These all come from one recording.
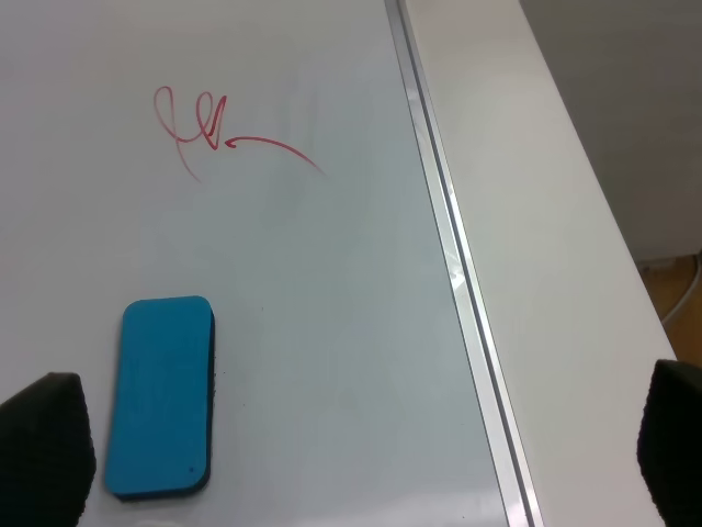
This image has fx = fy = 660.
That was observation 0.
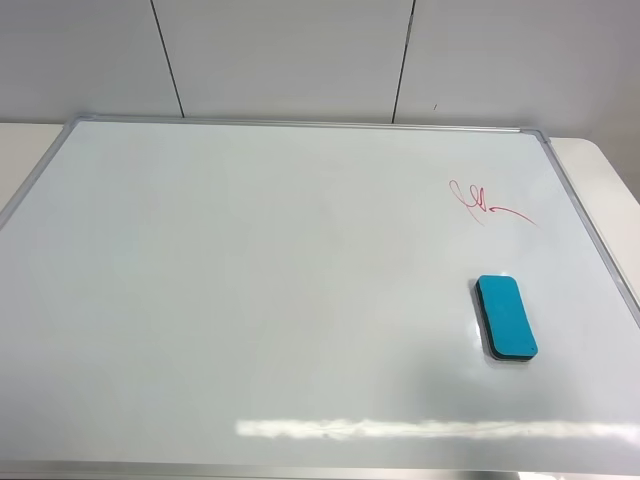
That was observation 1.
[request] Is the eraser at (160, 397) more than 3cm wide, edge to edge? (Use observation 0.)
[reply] yes
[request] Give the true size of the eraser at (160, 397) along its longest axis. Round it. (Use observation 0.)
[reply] ~12cm
